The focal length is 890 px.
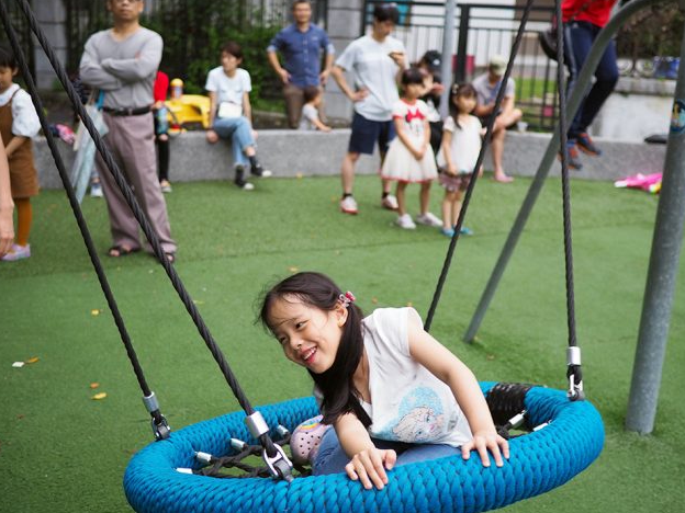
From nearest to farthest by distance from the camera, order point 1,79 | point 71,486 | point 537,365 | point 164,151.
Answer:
point 71,486 < point 537,365 < point 1,79 < point 164,151

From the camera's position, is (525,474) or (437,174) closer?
(525,474)

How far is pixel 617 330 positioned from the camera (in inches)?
194

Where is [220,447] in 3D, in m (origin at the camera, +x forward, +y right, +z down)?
(2.57, -0.36, 0.56)

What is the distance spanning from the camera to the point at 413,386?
2.26 meters

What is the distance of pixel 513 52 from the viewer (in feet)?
9.14

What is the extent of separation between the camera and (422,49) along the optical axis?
1766 centimetres

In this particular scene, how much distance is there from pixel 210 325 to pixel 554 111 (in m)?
5.33

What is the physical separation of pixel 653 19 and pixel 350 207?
20.6 feet

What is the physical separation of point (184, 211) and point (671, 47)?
7.52 metres

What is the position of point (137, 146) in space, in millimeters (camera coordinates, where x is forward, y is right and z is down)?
(5740, -1331, -717)

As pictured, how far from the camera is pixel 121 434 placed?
11.3 ft

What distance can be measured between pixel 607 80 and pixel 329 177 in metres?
4.82

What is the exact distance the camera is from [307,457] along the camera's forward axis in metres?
2.63

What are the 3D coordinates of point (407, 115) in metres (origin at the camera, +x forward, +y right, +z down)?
(7.07, 0.52, -1.12)

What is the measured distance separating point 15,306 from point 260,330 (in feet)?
4.67

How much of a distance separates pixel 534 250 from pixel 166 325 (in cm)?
303

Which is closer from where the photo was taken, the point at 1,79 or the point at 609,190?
the point at 1,79

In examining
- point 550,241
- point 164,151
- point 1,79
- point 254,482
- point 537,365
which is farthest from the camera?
point 164,151

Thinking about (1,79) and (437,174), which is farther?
(437,174)

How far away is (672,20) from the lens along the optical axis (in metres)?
11.9

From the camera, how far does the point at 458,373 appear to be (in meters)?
2.10

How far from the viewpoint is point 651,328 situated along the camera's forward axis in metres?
3.57
